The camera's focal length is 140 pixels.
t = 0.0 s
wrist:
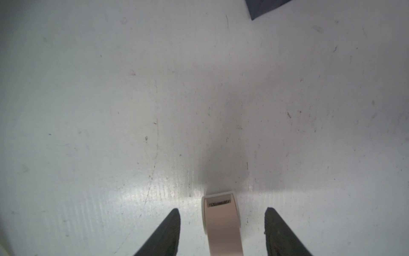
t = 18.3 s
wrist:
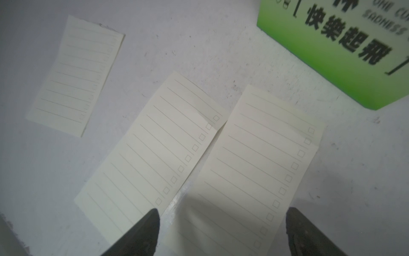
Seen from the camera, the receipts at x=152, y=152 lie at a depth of 12 centimetres.
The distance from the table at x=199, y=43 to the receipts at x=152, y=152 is 11 centimetres.
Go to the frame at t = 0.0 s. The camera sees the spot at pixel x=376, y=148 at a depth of 12 centimetres.
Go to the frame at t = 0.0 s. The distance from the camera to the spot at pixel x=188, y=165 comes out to 12 centimetres.
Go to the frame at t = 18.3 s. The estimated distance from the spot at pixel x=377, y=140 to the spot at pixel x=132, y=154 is 20 centimetres.
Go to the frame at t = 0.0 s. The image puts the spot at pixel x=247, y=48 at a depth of 11 centimetres.
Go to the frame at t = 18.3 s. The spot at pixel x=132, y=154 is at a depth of 13 centimetres.
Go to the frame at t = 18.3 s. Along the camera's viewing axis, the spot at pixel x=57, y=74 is 15 centimetres out.
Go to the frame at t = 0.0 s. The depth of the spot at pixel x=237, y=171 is 12 centimetres.
